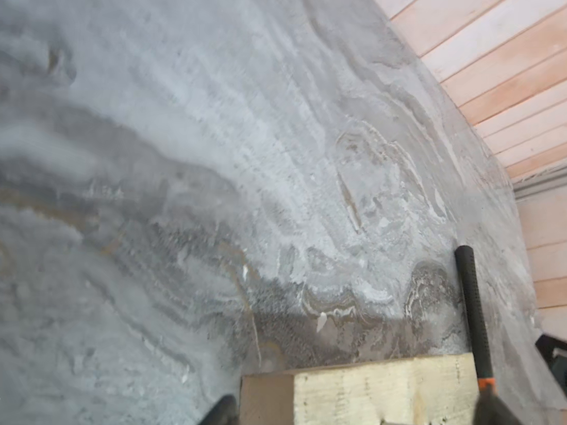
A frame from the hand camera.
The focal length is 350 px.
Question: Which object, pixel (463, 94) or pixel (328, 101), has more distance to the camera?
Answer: Pixel (463, 94).

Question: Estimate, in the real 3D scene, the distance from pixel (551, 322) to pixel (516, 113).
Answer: 40.5 centimetres.

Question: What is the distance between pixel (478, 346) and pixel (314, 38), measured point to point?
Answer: 32.5 centimetres.

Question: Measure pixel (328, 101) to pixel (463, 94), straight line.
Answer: 36.8 centimetres.

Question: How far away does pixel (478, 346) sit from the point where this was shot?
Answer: 33.1 centimetres.

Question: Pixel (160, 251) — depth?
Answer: 16.8 centimetres.

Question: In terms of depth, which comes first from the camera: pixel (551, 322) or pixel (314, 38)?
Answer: Pixel (314, 38).

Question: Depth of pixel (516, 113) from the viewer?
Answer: 55.2 centimetres.

